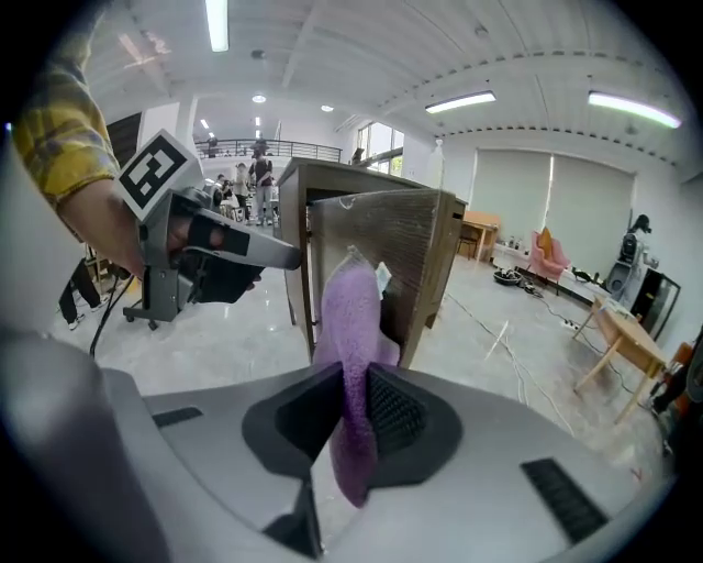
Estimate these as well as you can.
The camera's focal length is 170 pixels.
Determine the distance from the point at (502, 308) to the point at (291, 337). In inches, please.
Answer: Roughly 70.4 inches.
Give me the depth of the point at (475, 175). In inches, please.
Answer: Roughly 117.0 inches.
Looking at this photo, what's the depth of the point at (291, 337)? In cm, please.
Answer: Roughly 87.1 centimeters.
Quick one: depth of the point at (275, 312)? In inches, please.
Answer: Roughly 41.5 inches.
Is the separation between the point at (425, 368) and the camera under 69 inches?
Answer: Yes.
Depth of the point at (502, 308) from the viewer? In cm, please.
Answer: Roughly 125.6 centimeters.
